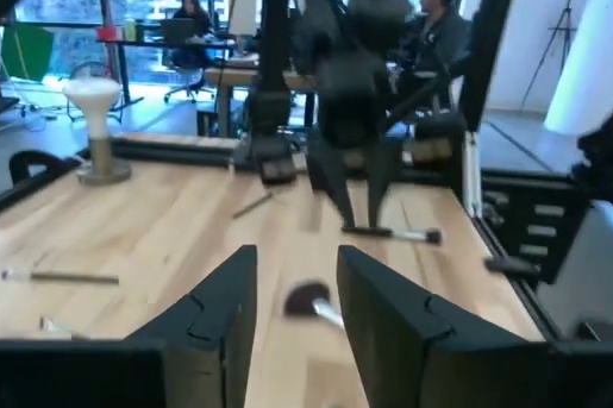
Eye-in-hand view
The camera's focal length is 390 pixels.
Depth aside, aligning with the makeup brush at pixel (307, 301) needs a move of 1.4 inches to the right and 7.4 inches down.
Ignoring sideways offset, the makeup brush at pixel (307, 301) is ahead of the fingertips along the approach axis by 9.9 inches.
